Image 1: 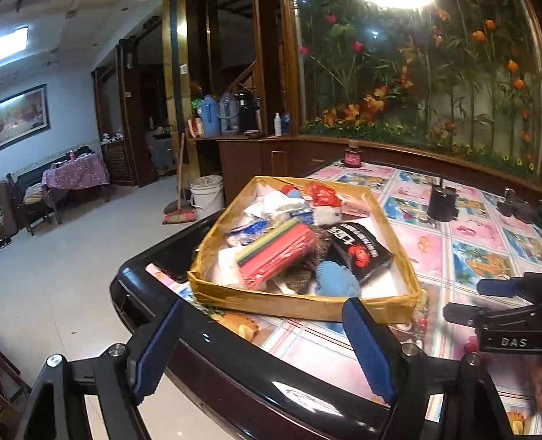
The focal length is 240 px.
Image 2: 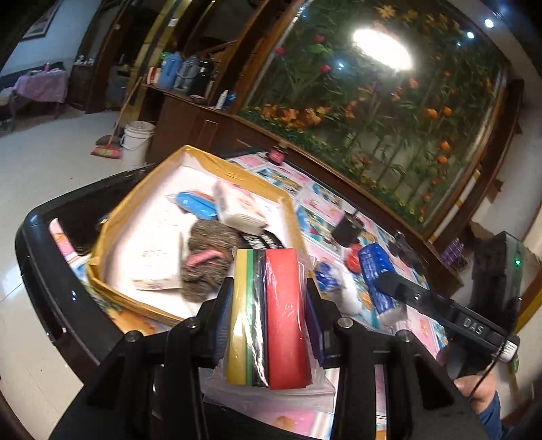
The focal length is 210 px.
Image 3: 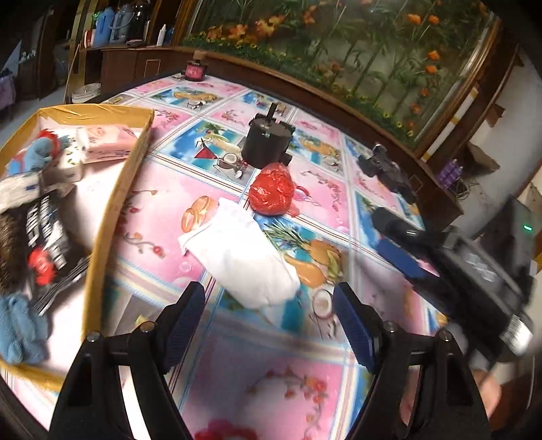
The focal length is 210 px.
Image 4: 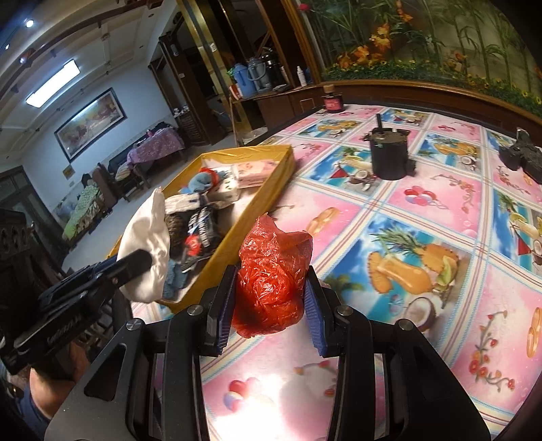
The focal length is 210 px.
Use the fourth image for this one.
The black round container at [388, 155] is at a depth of 23.3 centimetres.
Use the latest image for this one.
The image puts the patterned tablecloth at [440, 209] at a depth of 18.6 centimetres.
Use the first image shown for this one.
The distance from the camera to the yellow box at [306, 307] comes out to 20.1 centimetres.
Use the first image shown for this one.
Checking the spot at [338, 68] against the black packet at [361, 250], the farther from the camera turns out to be the spot at [338, 68].
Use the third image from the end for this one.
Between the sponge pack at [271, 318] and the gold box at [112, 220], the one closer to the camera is the sponge pack.
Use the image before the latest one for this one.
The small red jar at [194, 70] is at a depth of 40.5 centimetres.
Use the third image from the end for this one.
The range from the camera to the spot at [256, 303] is 10.3 centimetres.
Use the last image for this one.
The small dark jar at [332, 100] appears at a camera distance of 52.2 centimetres.
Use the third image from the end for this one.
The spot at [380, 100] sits 109.5 centimetres from the camera.
